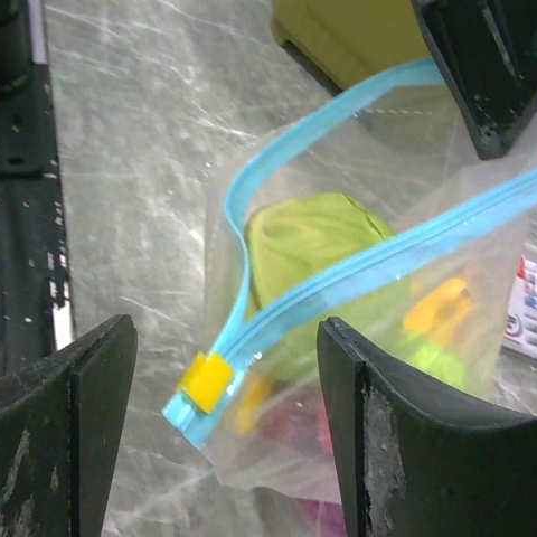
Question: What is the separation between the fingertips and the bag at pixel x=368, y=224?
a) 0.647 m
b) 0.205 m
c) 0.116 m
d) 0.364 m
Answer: c)

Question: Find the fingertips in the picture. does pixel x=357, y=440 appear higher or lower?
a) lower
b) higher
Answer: a)

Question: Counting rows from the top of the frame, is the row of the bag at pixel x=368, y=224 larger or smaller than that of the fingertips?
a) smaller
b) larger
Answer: a)

